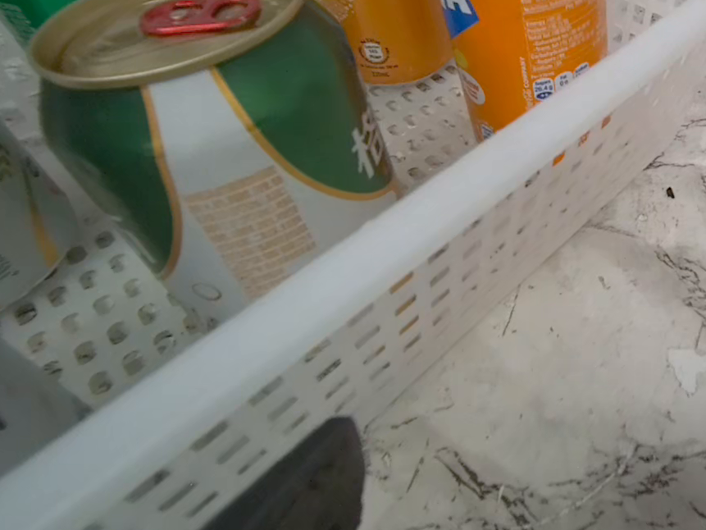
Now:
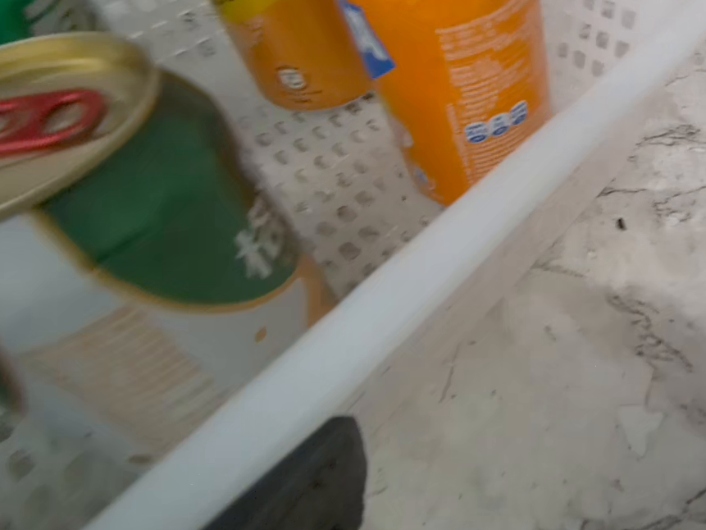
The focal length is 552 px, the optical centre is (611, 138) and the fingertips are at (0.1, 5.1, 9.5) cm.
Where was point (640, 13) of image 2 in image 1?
out of view
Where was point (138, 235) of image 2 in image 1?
[281, 116]
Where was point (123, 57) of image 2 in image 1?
out of view
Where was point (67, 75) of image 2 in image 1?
out of view
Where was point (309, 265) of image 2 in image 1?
[398, 184]
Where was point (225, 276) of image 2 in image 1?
[342, 166]
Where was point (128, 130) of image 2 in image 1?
[279, 22]
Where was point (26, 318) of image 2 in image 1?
[197, 161]
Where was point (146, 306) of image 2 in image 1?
[284, 172]
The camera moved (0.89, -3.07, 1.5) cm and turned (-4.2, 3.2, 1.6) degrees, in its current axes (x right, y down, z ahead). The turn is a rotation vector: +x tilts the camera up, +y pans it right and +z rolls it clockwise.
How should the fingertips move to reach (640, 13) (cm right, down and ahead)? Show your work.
In image 1: out of view, so can't triangulate
Depth by eye ≈ 22.8 cm
Right of the camera ≈ 1.2 cm
Down from the camera ≈ -4.8 cm
From the fingertips = (right, down, depth) - fingertips = (1.2, -4.8, 22.8) - (0.1, 5.1, 9.5) = (1.1, -9.9, 13.3) cm
Between the fingers? no
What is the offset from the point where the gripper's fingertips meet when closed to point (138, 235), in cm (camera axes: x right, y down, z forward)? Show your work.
In image 1: (281, 116)
Lens distortion: small
Without the rotation = (281, 116) rotated by (4.2, -3.2, -1.6) degrees = (235, 84)
Shift in y = 84 - 235 = -151 px
Pixels from centre = 84 - 138 = -54 px
Depth = (focal length · move down - pixels from centre · move ahead) / shift = (552 · (-3.07) - (-54) · 1.5) / (-151) = (-1694.64 - (-81)) / (-151) = -1613.64 / (-151) = 10.7 cm
Right of the camera ≈ -9.2 cm
Down from the camera ≈ 1.7 cm
From the fingertips = (right, down, depth) - fingertips = (-9.2, 1.7, 10.7) - (0.1, 5.1, 9.5) = (-9.3, -3.4, 1.2) cm
Between the fingers? no
